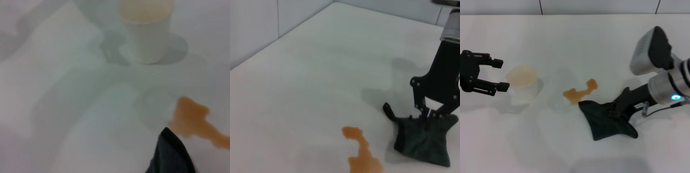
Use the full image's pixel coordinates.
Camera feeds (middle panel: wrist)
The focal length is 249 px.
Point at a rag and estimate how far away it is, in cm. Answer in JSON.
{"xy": [426, 140], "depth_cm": 42.7}
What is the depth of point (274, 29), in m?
0.654
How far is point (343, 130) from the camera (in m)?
0.439
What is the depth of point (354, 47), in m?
0.699
